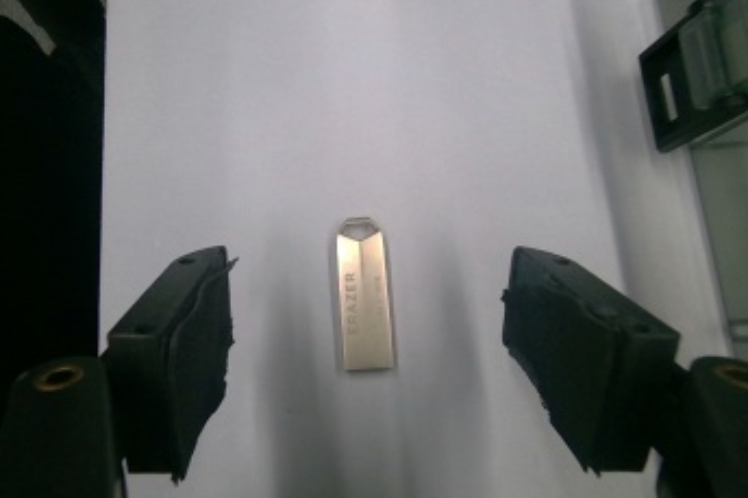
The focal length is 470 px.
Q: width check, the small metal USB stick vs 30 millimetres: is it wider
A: Nope.
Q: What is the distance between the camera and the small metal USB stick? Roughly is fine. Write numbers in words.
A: One hundred twenty millimetres.
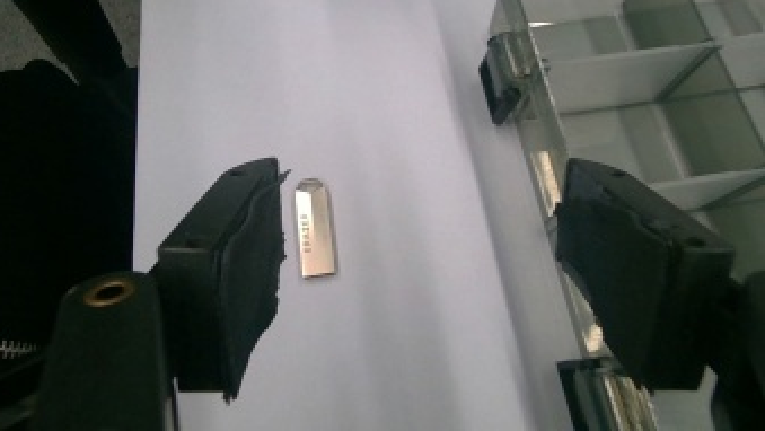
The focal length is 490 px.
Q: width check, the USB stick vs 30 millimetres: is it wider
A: Nope.
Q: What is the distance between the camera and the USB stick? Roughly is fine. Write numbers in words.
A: One hundred eighty-six millimetres.
